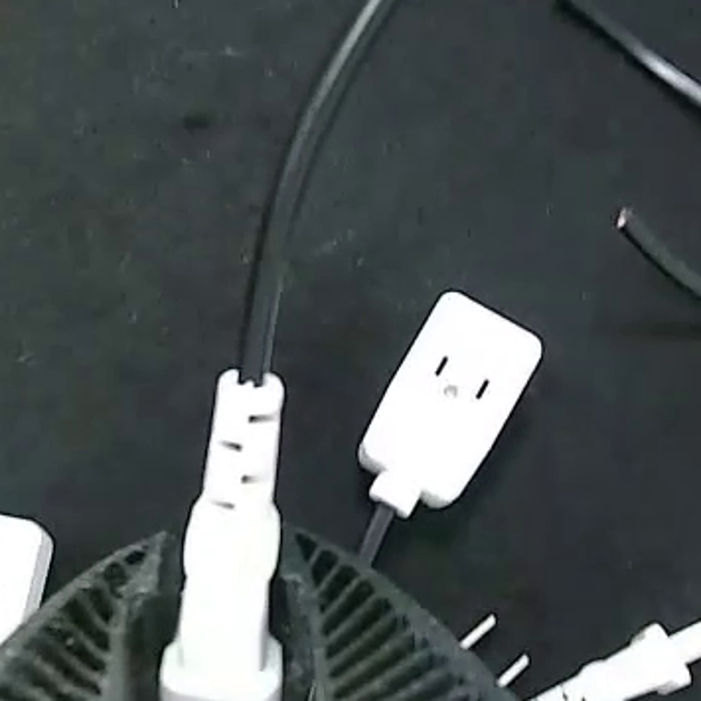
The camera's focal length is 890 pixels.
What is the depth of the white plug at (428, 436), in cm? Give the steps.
Physical span ~ 5.7 cm
Edges: (389, 505), (498, 314)
Span in pixels = sqrt((498 - 389)**2 + (505 - 314)**2) = 220 px
Distance from the camera = focal length * physical span / span in pixels = 890 * 5.7 / 220 = 23.1 cm
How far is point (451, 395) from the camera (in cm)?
22.7
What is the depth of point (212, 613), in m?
0.12
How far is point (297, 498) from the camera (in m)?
0.24
